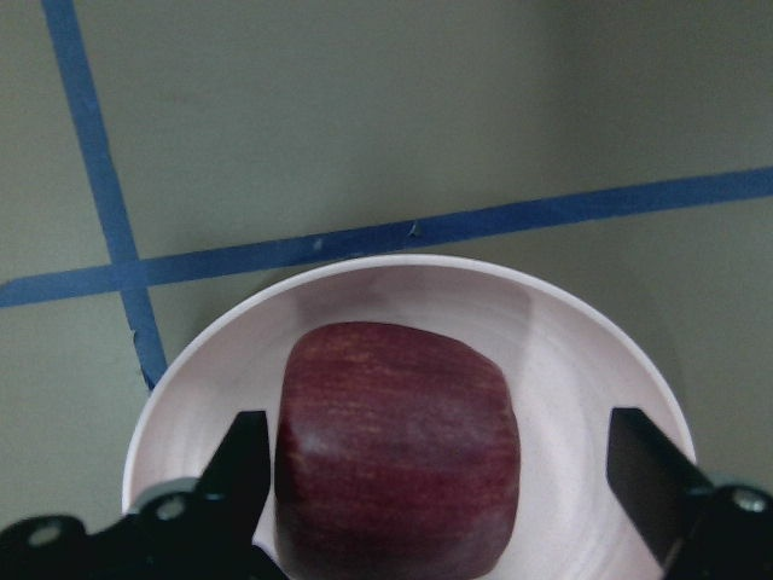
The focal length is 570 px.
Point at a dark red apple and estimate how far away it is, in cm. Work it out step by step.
Pixel: (399, 452)
Endpoints: (277, 451), (518, 451)
Size in pixels = 518 - 277 = 241 px
Actual size ~ 6.1 cm
Depth = focal length * actual size / size in pixels = 570 * 6.1 / 241 = 14.4 cm
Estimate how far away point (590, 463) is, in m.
0.211
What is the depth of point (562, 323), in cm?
18.2
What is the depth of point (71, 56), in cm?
17.7
